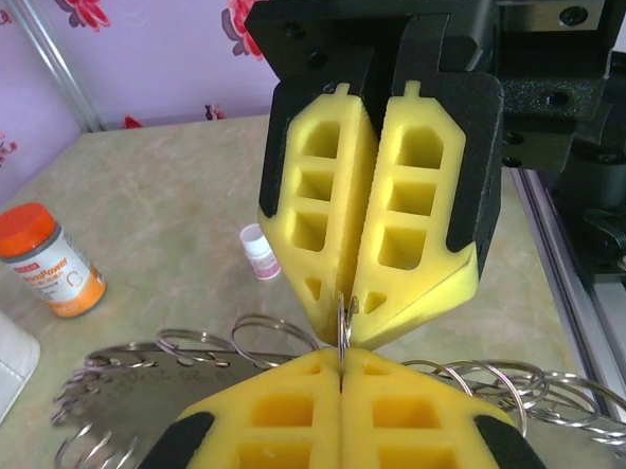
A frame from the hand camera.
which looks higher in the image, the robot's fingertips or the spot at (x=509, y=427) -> The robot's fingertips are higher in the image.
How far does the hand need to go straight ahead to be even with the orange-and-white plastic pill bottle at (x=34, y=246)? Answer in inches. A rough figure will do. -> That'd be 9 inches.
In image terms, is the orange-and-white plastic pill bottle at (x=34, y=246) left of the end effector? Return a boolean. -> True
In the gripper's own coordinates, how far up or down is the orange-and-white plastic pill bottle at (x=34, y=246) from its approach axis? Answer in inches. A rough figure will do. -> The gripper should go 5 inches down.
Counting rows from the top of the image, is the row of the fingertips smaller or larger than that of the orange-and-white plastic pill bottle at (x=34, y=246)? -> The row number is larger for the fingertips.
